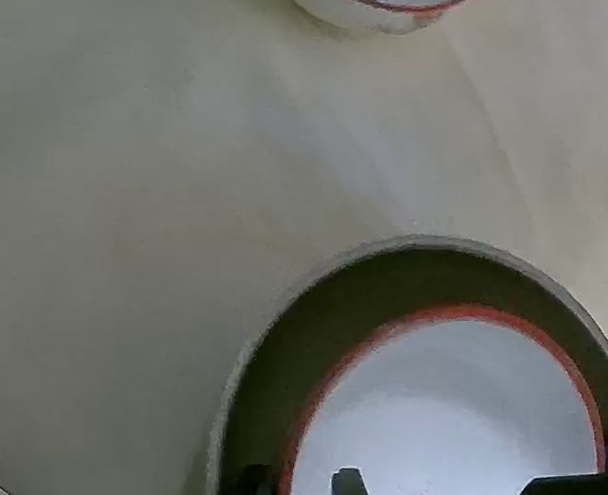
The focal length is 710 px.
In this image, the depth of pixel (570, 395) is roughly 165 millimetres.
The estimated distance from pixel (265, 369) to pixel (358, 269) is 34 millimetres.
Looking at pixel (101, 173) and pixel (585, 140), the one further back is pixel (585, 140).
The actual distance between pixel (585, 140) and pixel (5, 203) is close to 220 millimetres.
Ranking pixel (265, 369) and pixel (5, 203) by depth, the farther comes out as pixel (5, 203).
Pixel (358, 269) appears at a camera distance of 166 millimetres.
